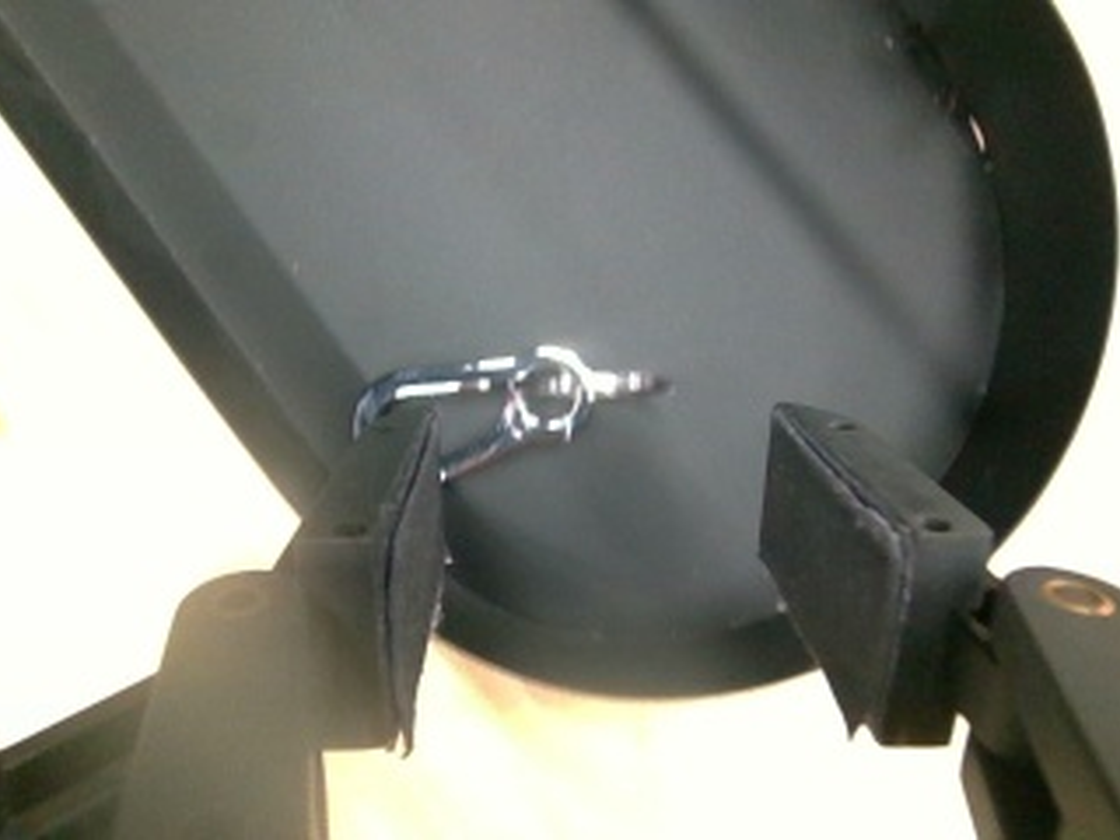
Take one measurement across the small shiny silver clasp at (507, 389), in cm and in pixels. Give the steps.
Physical size ≈ 1.9 cm
Opposite edges: (502, 357), (516, 447)
Size in pixels = √((516 - 502)² + (447 - 357)²) = 91 px
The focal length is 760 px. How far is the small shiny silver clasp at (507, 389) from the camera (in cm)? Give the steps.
Distance = focal length · physical size / size in pixels = 760 · 1.9 / 91 = 15.9 cm
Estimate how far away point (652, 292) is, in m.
0.16
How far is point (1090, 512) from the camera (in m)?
0.16
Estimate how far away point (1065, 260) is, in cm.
14.1
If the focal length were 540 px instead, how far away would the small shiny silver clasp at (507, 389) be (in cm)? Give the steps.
Distance = focal length · physical size / size in pixels = 540 · 1.9 / 91 = 11.3 cm
